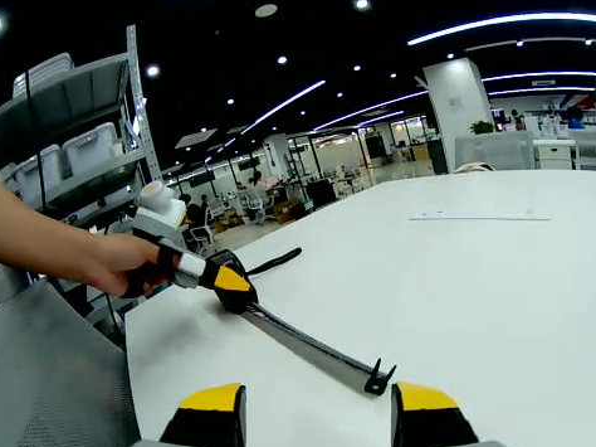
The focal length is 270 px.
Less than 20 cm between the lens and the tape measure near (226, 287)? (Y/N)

N

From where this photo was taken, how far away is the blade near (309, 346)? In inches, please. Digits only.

9

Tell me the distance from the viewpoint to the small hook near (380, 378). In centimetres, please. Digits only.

15

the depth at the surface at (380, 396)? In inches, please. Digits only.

6

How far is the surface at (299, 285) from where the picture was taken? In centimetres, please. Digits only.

39

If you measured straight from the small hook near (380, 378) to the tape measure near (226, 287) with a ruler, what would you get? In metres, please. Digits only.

0.24

